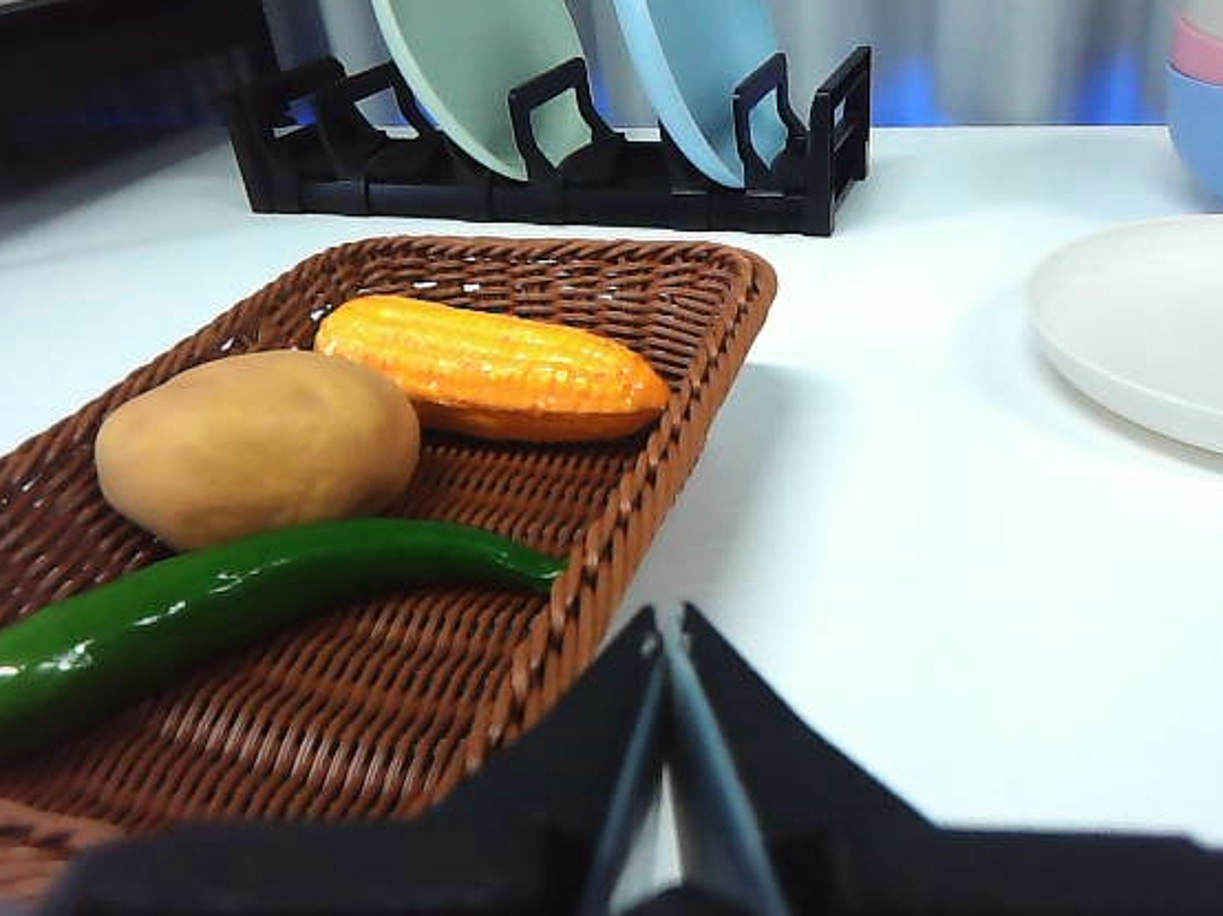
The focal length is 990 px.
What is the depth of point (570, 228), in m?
0.613
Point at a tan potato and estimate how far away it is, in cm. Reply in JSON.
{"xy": [270, 440], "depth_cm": 27.8}
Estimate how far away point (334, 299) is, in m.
0.406
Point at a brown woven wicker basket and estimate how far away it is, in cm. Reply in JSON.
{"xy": [383, 700], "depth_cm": 25.6}
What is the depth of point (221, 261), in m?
0.609
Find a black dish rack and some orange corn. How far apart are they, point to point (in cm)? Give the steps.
Black dish rack: at (310, 160), depth ≈ 68.8 cm
Orange corn: at (482, 374), depth ≈ 34.0 cm
Difference in the image plane ≈ 25.0 cm
Depth difference = 68.8 − 34.0 = 34.8 cm
Distance = √(difference in the image plane² + depth difference²) = √(25.0² + 34.8²) = 42.8 cm
